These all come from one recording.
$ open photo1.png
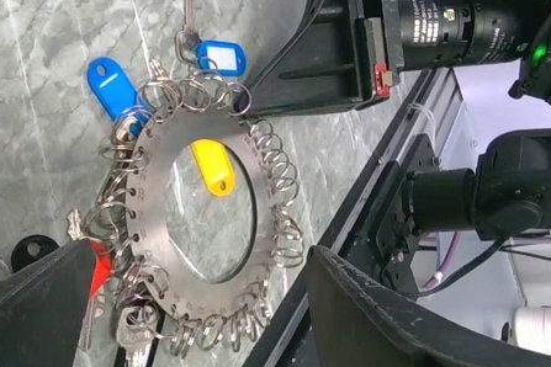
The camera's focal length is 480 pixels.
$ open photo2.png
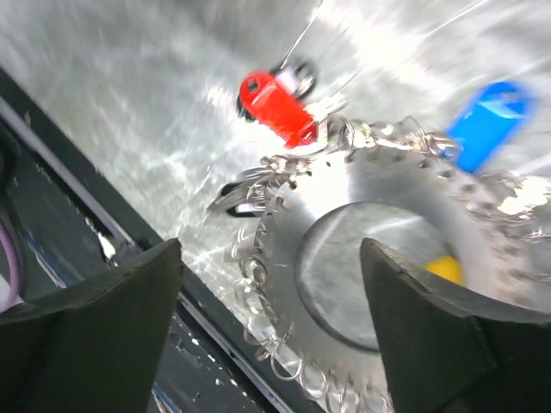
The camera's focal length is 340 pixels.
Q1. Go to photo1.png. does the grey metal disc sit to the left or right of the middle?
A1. Left

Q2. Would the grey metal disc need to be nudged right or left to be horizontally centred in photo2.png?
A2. Left

